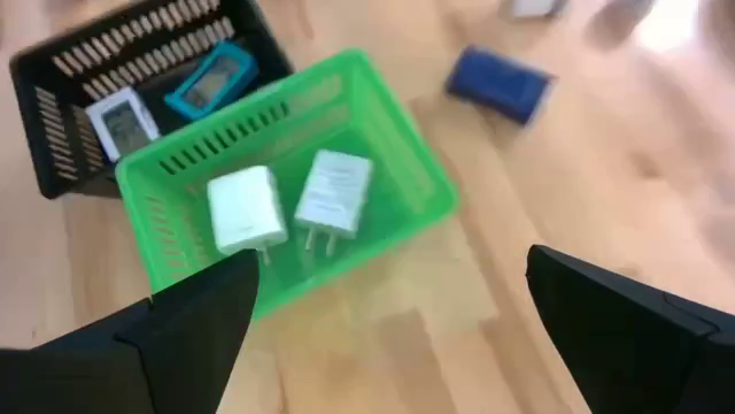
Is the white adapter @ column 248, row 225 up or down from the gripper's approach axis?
down
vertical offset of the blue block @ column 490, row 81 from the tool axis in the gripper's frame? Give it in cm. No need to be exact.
5 up
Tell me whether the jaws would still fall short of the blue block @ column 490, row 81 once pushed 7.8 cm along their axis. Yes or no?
Yes
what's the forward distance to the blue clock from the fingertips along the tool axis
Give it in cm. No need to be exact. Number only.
19
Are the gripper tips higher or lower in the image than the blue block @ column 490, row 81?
Lower
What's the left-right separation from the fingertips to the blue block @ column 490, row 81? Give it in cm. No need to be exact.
7 right
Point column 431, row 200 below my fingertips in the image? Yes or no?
No
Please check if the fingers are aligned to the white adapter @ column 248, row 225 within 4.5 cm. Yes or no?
No
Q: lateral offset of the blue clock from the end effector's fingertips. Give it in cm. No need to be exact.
11 left
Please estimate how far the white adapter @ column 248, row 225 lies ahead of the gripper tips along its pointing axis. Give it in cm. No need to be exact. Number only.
10
